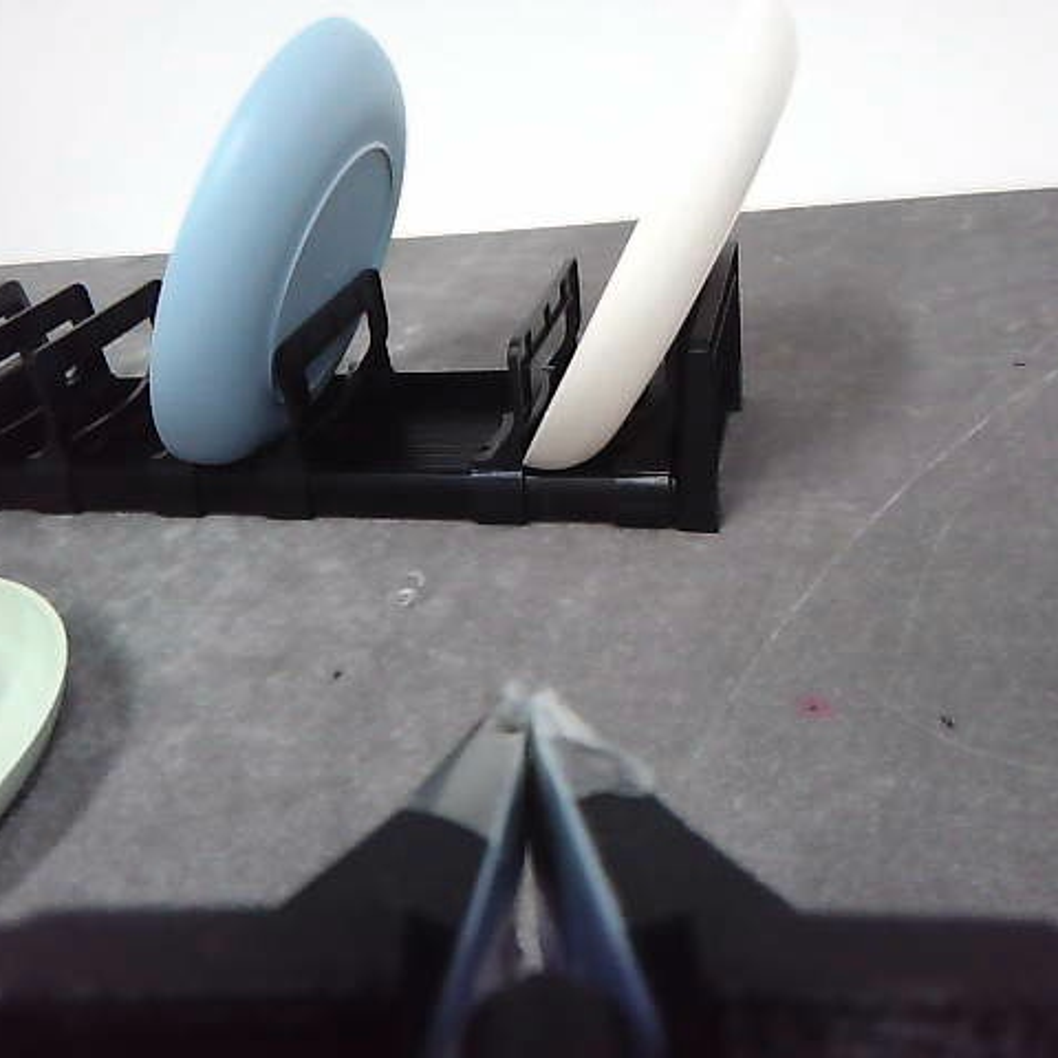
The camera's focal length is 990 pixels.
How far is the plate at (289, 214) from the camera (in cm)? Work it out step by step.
Actual span ≈ 18.0 cm
Edges: (174, 453), (378, 45)
Apparent span = √((378 − 174)² + (453 − 45)²) = 456 px
Distance = focal length × actual span ÷ apparent span = 990 × 18.0 ÷ 456 = 39.1 cm
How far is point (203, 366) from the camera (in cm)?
36.8
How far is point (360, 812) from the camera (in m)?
0.29
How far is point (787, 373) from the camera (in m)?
0.50
